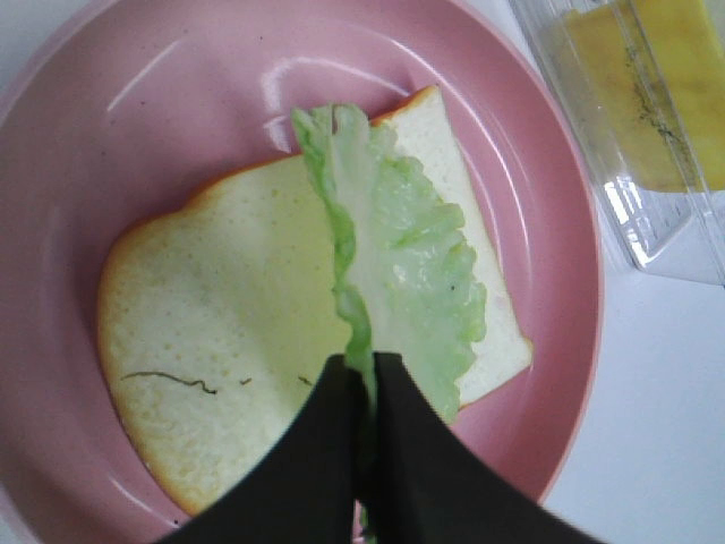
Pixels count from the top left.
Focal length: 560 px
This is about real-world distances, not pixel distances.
| pixel (708, 119) to pixel (622, 53) dist | 0.039 meters |
| additional distance pixel (500, 469) beyond pixel (267, 92) | 0.031 meters |
| more distant: pixel (522, 382) or pixel (143, 309) | pixel (522, 382) |
| depth to pixel (341, 397) | 0.096 meters |
| range pixel (341, 397) to pixel (267, 92) | 0.117 meters |
| range pixel (500, 469) to pixel (522, 382) | 0.034 meters |
| range to pixel (622, 53) | 0.210 meters |
| lens-to-pixel (708, 119) distance | 0.201 meters |
